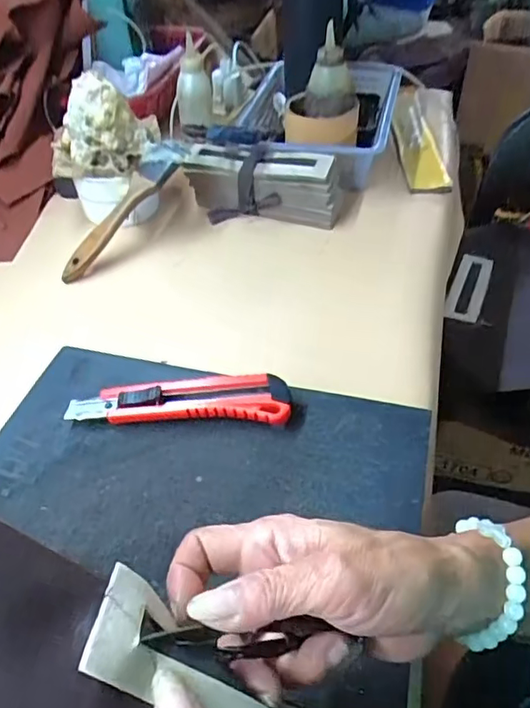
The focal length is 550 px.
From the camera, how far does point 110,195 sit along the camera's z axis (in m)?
0.563

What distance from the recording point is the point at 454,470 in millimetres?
748

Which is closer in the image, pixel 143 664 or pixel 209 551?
pixel 143 664

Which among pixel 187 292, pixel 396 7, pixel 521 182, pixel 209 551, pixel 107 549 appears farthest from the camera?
pixel 396 7

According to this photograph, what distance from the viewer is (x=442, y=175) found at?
0.631 m

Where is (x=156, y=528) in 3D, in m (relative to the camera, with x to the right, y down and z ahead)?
(-0.067, 0.107, 0.336)

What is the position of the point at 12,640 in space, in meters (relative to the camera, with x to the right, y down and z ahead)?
(-0.075, 0.085, 0.161)

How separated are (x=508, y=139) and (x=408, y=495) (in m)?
0.749

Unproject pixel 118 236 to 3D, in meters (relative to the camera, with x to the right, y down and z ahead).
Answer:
(-0.156, -0.125, 0.582)

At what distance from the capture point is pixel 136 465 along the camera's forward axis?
36.8 cm

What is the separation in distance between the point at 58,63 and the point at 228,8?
1.070 metres

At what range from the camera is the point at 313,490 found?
1.136ft

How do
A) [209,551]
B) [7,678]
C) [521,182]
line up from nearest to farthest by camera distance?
[7,678]
[209,551]
[521,182]

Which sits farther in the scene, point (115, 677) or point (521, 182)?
point (521, 182)

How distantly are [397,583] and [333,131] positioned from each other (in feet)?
1.783

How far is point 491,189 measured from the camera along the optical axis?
1000 millimetres

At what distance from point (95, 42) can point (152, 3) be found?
0.231 m

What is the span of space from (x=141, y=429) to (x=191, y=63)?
427mm

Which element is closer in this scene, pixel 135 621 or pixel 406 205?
pixel 135 621

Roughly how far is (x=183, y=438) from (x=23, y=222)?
0.386m

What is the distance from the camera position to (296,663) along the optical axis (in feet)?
0.694

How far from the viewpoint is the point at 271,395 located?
0.381 metres

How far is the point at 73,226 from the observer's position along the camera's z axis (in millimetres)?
608
